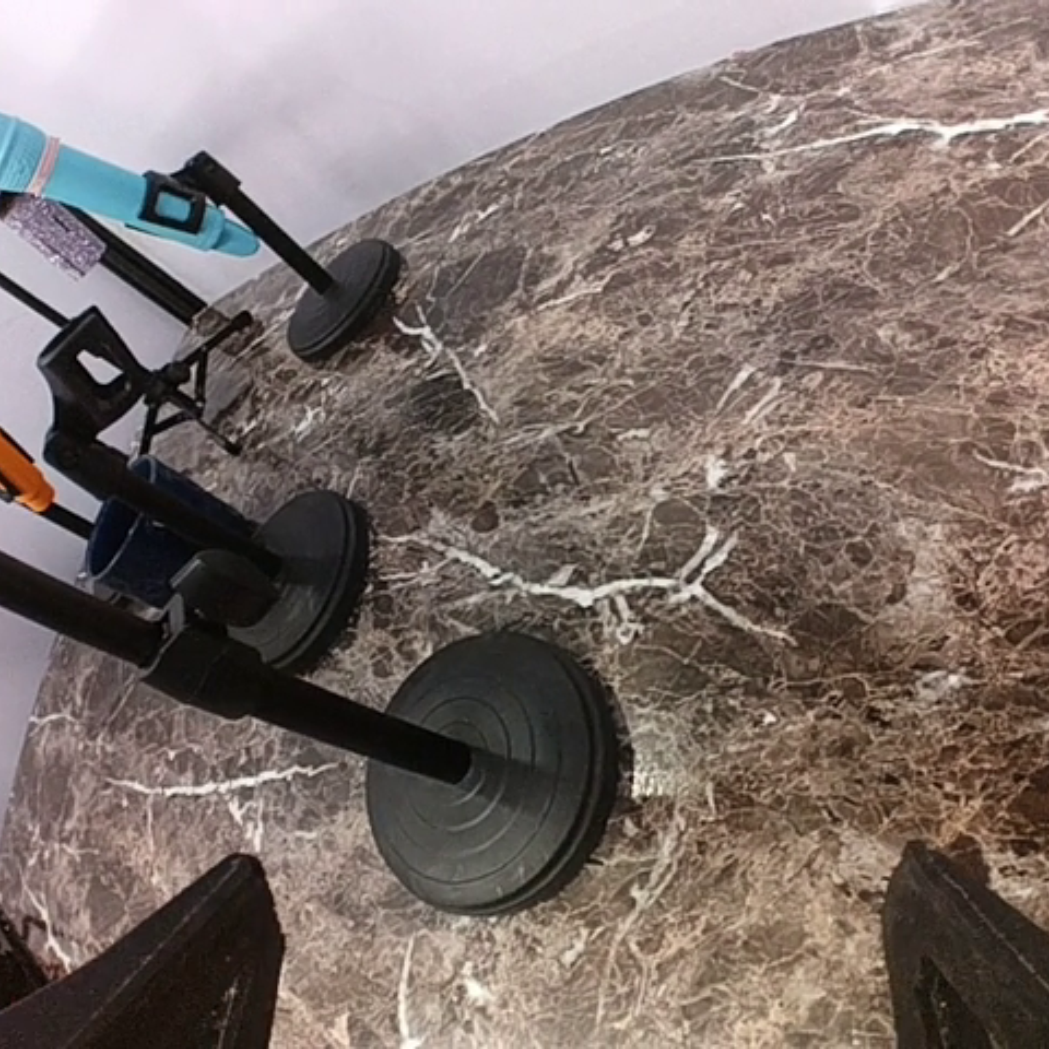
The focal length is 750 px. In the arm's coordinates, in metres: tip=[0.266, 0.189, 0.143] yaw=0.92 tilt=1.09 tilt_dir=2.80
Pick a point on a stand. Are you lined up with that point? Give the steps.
Stand: at (497, 744)
Going straight down, the gripper lands at: (823, 912)
Offset right in the image ≈ -0.110 m
Offset up in the image ≈ 0.068 m
Image right, in the arm's axes = (cos(yaw), sin(yaw)) = (cos(0.92), sin(0.92)) = (0.606, 0.796)
Image up, in the arm's axes = (-sin(yaw), cos(yaw)) = (-0.796, 0.606)
Move = offset right × image right + offset up × image up = -0.110 × (0.606, 0.796) + 0.068 × (-0.796, 0.606) = (-0.121, -0.046) m
Goal = tip + move = (0.266, 0.189) + (-0.121, -0.046) = (0.145, 0.143) m
Distance to move = √((-0.121)² + (-0.046)²) = 0.129 m
Lined up (within 0.02 m)? 0.129 ≥ 0.02, so no
